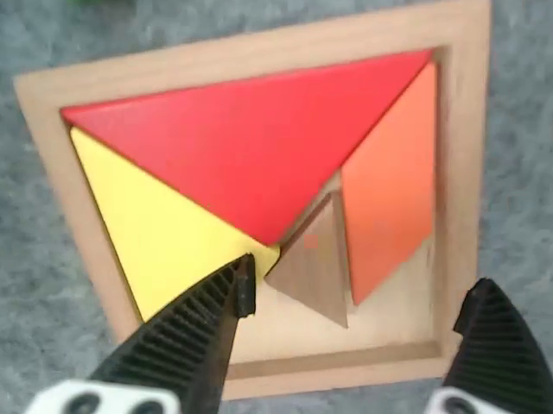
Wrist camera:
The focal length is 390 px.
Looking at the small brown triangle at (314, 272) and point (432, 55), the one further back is the small brown triangle at (314, 272).
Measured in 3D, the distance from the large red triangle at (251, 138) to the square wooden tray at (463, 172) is 6.4 centimetres.
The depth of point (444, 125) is 11.3 centimetres.
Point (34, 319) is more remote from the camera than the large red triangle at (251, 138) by 3.8 centimetres.
